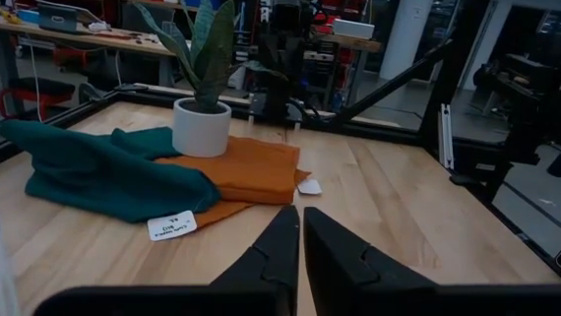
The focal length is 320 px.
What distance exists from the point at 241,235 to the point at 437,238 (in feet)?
0.862

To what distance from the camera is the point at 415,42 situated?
5.044 metres

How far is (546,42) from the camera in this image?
194.46 inches

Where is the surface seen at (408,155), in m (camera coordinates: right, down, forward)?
(0.286, -0.006, 0.718)

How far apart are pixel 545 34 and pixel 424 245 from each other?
622.3cm

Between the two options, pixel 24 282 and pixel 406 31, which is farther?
pixel 406 31

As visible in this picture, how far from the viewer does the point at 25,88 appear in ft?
8.648

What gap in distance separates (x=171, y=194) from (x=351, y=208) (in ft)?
0.820

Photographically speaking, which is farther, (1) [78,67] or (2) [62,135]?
(1) [78,67]

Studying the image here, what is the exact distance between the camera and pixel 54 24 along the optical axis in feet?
6.868

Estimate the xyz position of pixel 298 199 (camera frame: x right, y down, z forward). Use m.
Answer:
(0.026, 0.060, 0.461)

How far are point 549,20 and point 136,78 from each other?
583.5cm

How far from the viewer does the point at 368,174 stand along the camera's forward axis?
58.2 centimetres

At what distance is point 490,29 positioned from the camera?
5.146 meters

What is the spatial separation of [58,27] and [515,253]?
2660mm

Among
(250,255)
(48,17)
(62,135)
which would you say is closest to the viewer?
(250,255)

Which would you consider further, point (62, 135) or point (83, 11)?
point (83, 11)

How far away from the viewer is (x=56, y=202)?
1.186ft

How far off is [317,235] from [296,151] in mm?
532

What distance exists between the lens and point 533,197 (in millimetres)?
2849

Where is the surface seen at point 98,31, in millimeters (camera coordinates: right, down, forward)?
(-1368, -948, 2372)

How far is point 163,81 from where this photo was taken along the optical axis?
7.988 feet

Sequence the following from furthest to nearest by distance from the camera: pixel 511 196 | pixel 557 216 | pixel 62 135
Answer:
pixel 511 196, pixel 557 216, pixel 62 135
